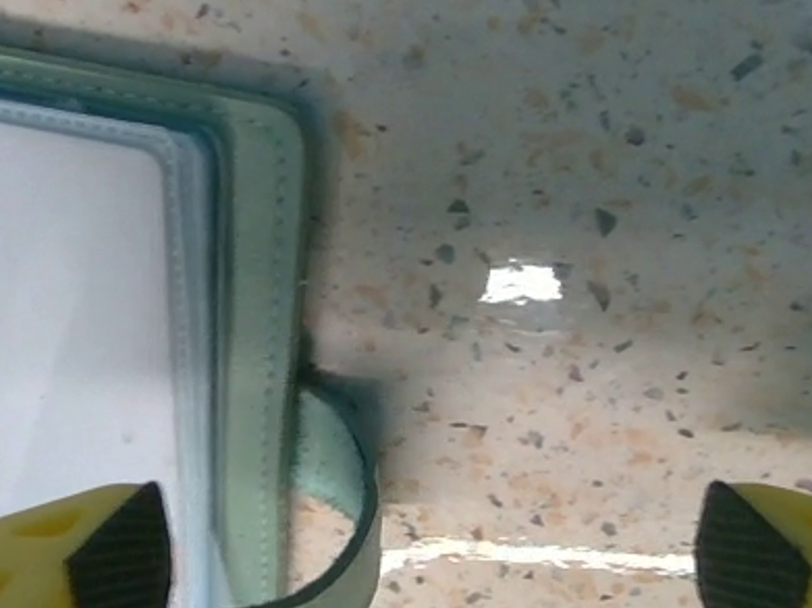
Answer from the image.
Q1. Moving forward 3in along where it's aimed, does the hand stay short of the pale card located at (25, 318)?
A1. No.

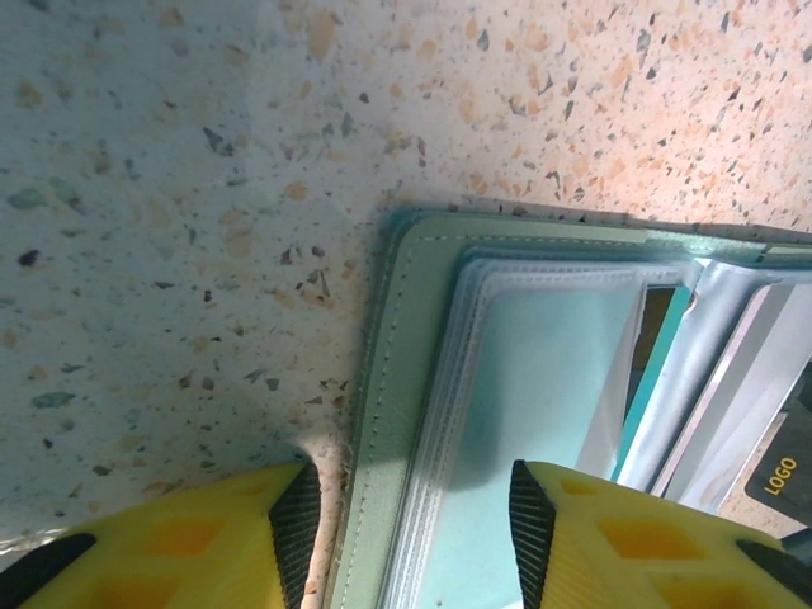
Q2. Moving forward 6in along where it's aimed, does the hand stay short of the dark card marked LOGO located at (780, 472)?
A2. No.

